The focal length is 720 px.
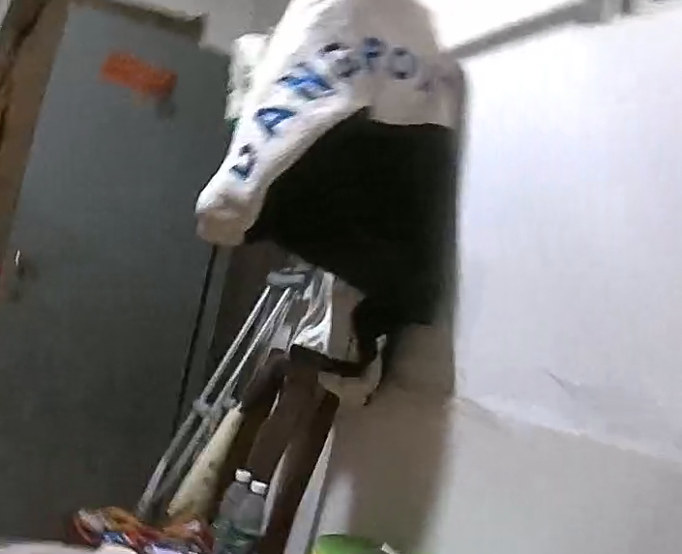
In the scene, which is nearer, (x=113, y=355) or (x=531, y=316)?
(x=531, y=316)

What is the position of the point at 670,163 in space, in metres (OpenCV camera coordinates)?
(0.472, -0.180, 0.950)

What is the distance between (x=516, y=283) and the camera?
1.188 meters

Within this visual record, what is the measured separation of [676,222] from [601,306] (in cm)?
17.1

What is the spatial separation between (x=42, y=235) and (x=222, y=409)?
1048 mm

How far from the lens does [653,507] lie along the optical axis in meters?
0.819

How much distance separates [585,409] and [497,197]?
45.0 centimetres

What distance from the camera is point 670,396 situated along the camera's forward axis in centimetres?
85.3

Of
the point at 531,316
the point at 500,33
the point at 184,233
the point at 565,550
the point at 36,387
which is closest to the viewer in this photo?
the point at 565,550

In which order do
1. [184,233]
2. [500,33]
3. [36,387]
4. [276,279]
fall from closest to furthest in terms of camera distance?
[500,33], [276,279], [36,387], [184,233]

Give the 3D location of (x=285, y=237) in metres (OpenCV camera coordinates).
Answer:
(-0.091, -0.067, 1.212)

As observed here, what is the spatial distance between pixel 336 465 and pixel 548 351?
2.078ft

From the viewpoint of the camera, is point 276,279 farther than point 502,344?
Yes

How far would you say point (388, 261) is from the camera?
4.211 ft

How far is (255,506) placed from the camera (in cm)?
149.1

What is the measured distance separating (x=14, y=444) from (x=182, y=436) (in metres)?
0.880

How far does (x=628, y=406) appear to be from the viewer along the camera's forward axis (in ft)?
2.992

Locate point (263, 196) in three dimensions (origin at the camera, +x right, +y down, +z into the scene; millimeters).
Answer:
(-119, -128, 1133)

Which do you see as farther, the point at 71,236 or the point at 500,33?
the point at 71,236

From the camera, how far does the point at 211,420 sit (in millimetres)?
1816

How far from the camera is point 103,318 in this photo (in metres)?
2.487

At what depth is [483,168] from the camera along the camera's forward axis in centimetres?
134.3

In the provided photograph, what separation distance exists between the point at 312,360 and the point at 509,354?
1.393 feet
